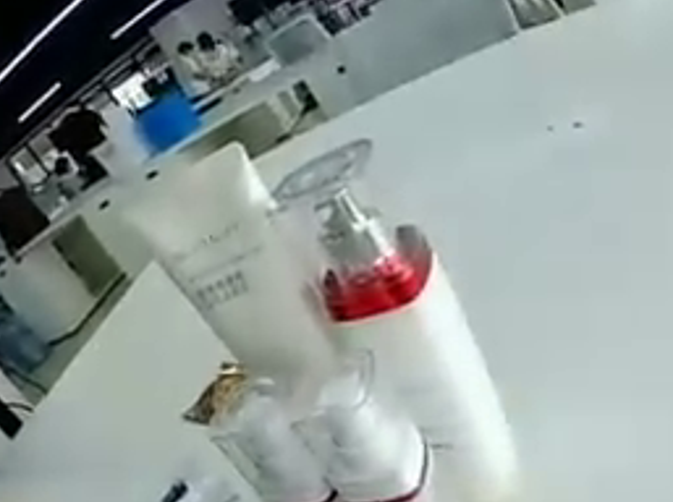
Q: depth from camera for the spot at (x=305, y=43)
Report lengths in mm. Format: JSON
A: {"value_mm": 3160}
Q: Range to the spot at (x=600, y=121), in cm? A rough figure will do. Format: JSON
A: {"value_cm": 50}
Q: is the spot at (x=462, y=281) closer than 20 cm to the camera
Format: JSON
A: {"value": false}
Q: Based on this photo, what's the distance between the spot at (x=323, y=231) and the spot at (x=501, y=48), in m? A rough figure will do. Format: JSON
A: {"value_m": 0.92}
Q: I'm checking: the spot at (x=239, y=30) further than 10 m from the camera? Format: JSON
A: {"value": false}
